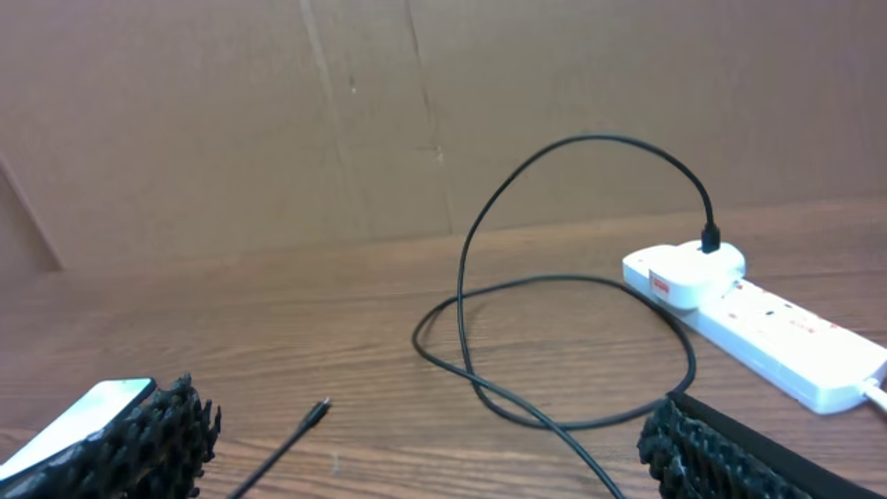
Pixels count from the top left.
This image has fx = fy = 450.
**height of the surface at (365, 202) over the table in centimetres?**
6.1 centimetres

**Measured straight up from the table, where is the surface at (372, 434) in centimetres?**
0.0 centimetres

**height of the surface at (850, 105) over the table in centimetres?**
10.2 centimetres

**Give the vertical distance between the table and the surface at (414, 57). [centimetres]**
24.4 centimetres

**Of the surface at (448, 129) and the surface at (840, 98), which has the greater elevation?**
The surface at (448, 129)

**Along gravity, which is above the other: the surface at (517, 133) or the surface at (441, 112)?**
The surface at (441, 112)

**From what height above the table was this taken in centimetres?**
25.8 centimetres

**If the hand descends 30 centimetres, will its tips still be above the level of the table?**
No

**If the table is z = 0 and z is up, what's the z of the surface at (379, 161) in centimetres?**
11.9 centimetres

